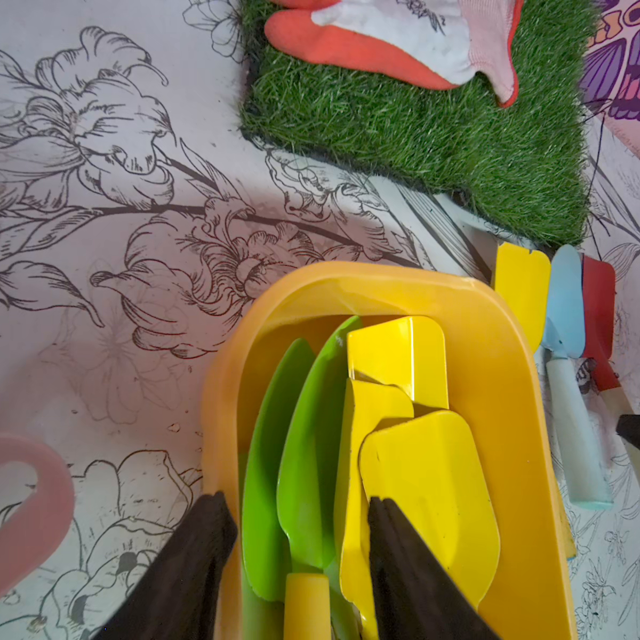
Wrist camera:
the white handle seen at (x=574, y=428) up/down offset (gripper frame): down by 0.112m
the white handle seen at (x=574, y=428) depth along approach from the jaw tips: 0.150m
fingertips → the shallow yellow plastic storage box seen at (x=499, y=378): 0.120m
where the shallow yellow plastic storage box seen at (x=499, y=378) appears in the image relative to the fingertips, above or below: above
